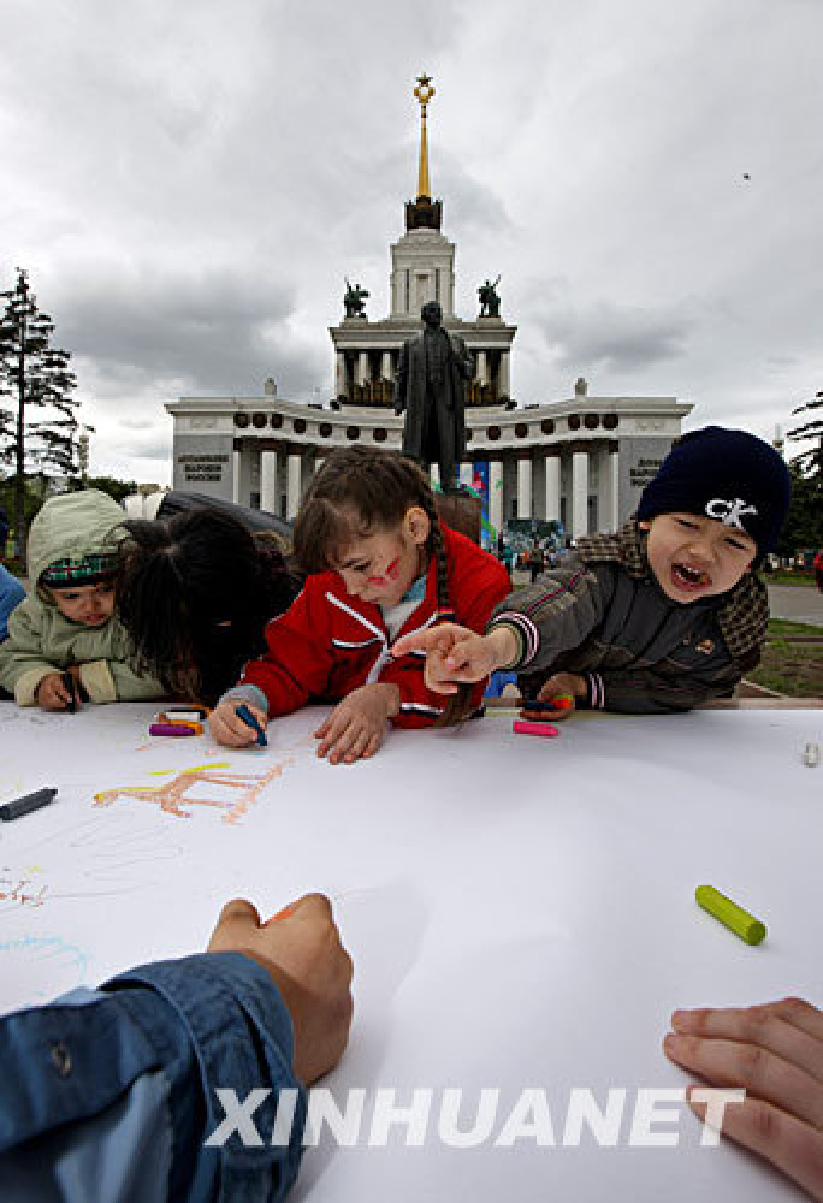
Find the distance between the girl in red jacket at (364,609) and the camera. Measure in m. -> 1.182 m
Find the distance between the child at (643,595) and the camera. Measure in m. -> 1.122 m
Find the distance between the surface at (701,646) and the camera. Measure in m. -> 1.138 m
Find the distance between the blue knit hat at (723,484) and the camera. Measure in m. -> 1.023 m
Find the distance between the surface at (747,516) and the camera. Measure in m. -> 1.021 m
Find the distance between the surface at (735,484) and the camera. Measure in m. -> 1.020 m
